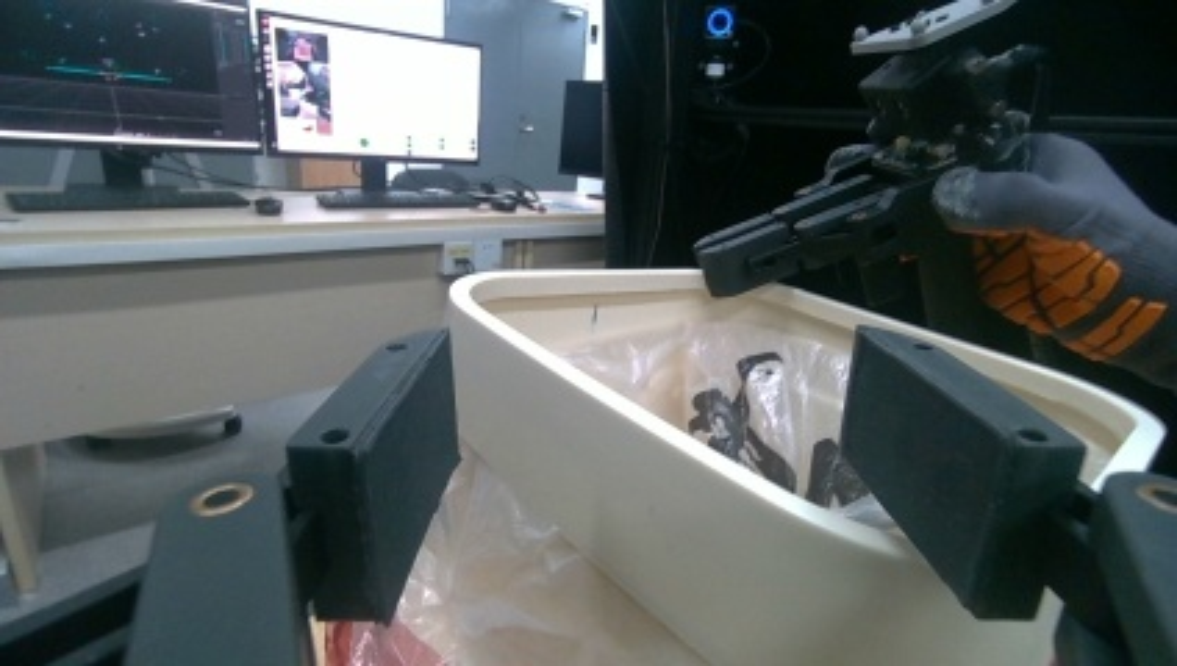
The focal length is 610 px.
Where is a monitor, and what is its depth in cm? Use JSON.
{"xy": [373, 90], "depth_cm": 166.2}
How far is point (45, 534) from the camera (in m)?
1.36
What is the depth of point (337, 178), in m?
1.87
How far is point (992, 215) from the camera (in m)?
0.23
